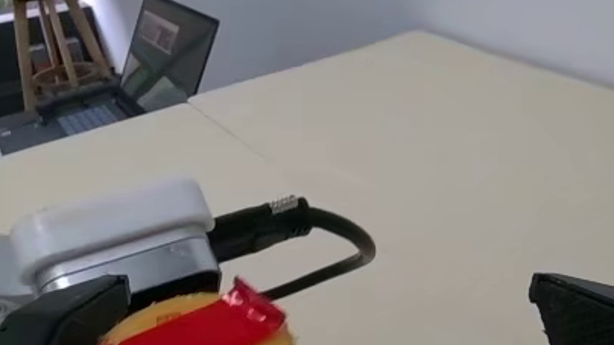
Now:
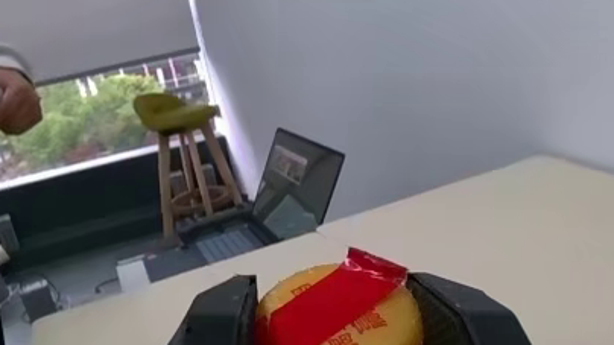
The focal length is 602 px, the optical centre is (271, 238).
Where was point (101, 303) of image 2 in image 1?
out of view
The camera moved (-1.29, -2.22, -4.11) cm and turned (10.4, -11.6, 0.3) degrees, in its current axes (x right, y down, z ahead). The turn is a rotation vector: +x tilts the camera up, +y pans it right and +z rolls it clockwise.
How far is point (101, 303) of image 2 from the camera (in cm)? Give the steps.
In image 1: out of view, so can't triangulate
Estimated depth ≈ 79.5 cm
